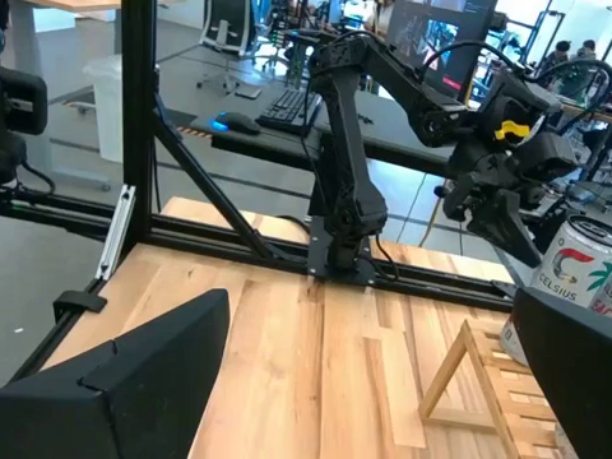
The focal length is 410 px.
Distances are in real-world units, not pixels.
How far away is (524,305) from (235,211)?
0.632m

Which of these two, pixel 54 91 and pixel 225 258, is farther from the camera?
pixel 54 91

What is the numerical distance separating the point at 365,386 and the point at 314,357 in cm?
8.2

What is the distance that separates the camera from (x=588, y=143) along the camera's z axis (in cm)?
429.0

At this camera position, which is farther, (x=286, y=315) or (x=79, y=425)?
(x=286, y=315)

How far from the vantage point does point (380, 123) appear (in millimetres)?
1217

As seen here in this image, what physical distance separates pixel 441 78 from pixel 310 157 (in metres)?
0.398

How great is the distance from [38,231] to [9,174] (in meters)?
1.497

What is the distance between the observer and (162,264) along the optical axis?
702mm

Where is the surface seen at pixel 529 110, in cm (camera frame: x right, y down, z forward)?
(24.8, -13.2, 44.0)

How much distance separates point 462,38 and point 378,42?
0.487 meters

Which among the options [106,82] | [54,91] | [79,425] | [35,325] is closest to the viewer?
[79,425]

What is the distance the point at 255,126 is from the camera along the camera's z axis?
1.148 m

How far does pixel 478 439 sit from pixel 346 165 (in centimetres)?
44.5

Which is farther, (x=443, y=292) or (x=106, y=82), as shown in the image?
(x=106, y=82)

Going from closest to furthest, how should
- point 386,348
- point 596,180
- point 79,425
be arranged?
point 79,425 < point 386,348 < point 596,180

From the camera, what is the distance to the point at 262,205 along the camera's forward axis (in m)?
2.721

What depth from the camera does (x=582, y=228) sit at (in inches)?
13.82

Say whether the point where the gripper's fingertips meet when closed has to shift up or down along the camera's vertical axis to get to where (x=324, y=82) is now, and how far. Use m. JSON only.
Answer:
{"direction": "up", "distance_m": 0.262}

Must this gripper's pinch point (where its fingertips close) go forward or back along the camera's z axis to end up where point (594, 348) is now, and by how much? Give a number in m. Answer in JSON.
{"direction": "back", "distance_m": 0.034}

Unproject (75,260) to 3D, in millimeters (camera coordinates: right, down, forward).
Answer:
(-1003, 137, 1881)

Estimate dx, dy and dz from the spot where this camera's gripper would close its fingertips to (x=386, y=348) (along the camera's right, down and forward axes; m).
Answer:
(0.108, 0.166, 0.527)

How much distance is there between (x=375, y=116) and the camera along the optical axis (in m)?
1.265

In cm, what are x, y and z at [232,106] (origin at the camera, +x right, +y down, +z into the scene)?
(-21.8, -37.0, 126.8)

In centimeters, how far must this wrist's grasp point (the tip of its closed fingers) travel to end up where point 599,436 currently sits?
5.4

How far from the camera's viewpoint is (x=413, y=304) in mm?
744

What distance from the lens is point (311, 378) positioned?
1.837 ft
